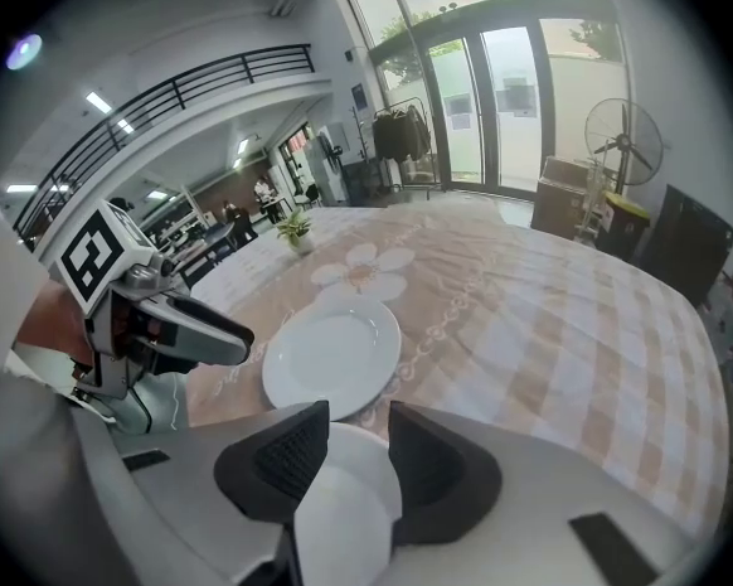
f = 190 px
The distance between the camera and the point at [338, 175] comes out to 133.7 inches.
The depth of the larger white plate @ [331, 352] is 7.4 inches.
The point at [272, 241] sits 22.4 inches from the camera.
